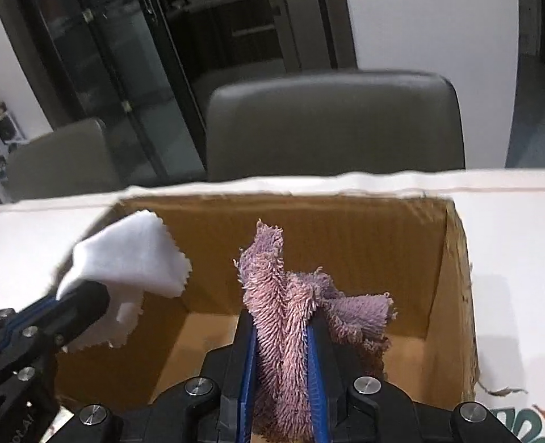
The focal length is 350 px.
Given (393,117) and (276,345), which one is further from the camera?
(393,117)

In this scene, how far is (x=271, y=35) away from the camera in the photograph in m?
2.799

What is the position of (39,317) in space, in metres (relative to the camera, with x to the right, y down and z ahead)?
(-0.096, 0.039, 0.117)

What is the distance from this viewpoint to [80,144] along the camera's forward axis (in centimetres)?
58.3

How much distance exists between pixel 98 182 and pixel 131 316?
52.2 centimetres

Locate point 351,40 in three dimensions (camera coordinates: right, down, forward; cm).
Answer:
(25.8, -59.7, 102.6)

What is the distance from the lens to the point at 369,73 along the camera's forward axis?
423mm

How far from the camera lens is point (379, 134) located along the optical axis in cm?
42.7

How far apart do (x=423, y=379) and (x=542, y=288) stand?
0.155 metres

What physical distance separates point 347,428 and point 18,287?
0.568 metres

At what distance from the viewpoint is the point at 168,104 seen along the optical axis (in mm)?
1514

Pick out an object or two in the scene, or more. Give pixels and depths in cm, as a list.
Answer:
- white cloth [127, 257]: 15.4 cm
- fuzzy pink towel [286, 325]: 10.3 cm

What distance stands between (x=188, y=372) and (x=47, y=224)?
1.508 feet

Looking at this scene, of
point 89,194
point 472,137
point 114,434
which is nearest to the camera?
point 114,434

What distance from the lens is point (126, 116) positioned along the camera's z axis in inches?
62.14

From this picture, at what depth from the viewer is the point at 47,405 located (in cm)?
8.3

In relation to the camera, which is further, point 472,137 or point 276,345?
point 472,137

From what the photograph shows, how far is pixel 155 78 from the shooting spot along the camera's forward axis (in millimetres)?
1422
